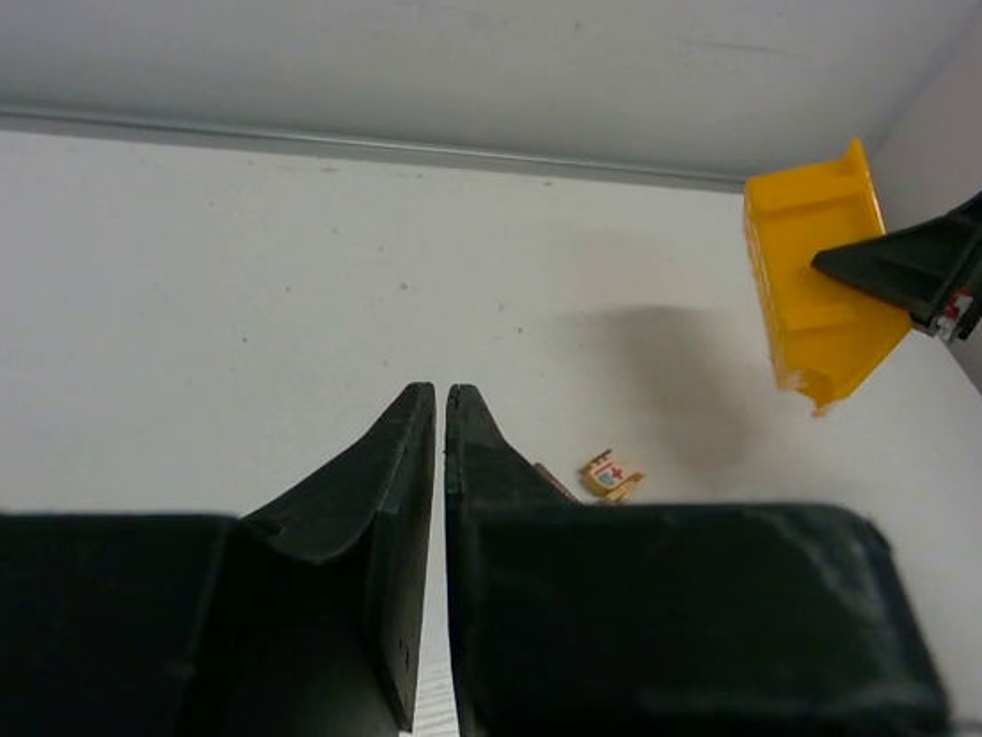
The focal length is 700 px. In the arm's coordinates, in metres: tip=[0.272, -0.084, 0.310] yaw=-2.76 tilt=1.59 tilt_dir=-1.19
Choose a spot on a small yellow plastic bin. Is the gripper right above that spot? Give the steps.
Small yellow plastic bin: pixel (830, 332)
Where the gripper would land: (293, 703)
Gap right in the image ≈ 0.295 m
Gap up in the image ≈ 0.198 m
Image right, in the arm's axes = (cos(yaw), sin(yaw)) = (cos(-2.76), sin(-2.76)) = (-0.928, -0.372)
Image up, in the arm's axes = (-sin(yaw), cos(yaw)) = (0.372, -0.928)
Move = gap right × image right + gap up × image up = 0.295 × (-0.928, -0.372) + 0.198 × (0.372, -0.928) = (-0.200, -0.293) m
New position = tip + move = (0.272, -0.084) + (-0.200, -0.293) = (0.072, -0.377) m
Length of the move = √((-0.200)² + (-0.293)²) = 0.355 m
Lined up (within 0.02 m)? 0.355 ≥ 0.02, so no
